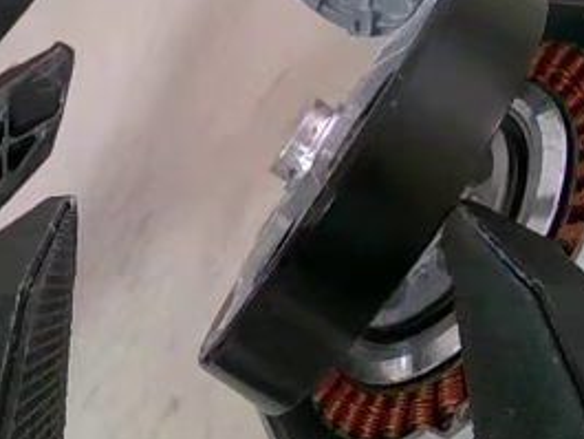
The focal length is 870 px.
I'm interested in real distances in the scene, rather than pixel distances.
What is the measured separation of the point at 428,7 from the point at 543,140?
27 mm

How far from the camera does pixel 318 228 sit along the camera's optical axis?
110 mm

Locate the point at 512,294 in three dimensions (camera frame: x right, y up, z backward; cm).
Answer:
(2.0, -0.7, -8.6)

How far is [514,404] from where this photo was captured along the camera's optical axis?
8.5cm

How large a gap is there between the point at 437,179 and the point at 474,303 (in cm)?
1.8

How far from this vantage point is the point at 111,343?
0.960 feet

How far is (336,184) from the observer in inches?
4.27

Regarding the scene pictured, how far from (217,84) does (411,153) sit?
0.19 m

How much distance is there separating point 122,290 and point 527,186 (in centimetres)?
19.5

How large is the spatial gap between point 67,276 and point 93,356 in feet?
0.72

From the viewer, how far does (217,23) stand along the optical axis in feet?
1.01

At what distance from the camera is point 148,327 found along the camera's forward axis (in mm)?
276

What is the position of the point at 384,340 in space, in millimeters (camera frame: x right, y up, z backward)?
(14, -18, -140)

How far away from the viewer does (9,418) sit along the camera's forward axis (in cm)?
6.6

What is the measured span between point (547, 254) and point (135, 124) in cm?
26.5

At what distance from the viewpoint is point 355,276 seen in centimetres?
11.2

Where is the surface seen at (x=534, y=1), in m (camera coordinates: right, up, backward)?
(0.032, 0.029, -0.118)

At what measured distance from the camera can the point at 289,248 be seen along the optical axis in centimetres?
11.1
